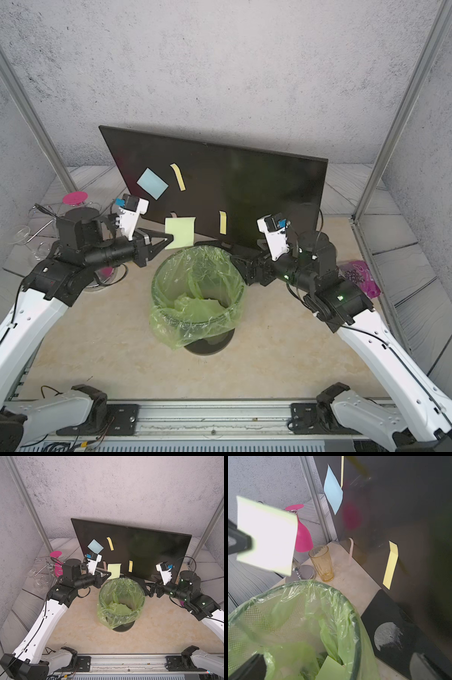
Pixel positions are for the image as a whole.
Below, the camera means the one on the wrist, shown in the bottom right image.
Q1. How far must you still advance to be level with the pale yellow-green sticky note located at column 266, row 536? No need to be exact.
A1. 12cm

Q2. Shift the hand to face the pale yellow-green sticky note located at column 266, row 536: how much over and up or down? No need to be exact.
A2. left by 9cm, then up by 4cm

